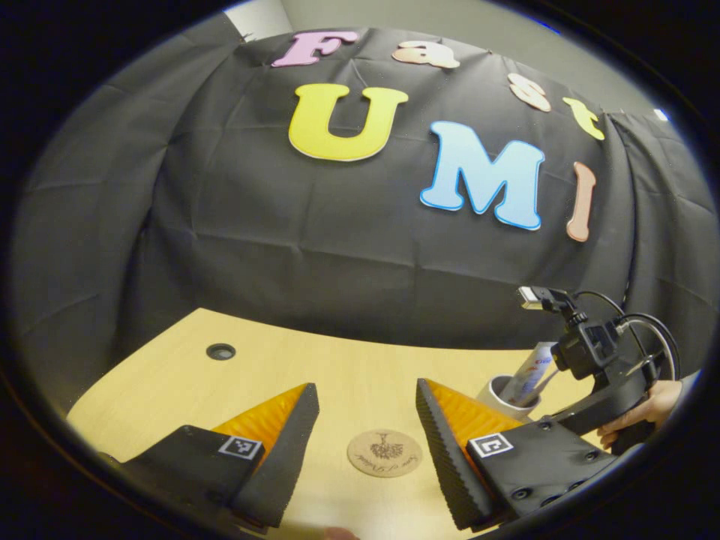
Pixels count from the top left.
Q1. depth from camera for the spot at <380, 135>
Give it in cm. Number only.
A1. 61

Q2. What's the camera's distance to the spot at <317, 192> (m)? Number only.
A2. 0.64

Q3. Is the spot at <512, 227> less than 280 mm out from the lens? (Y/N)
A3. N

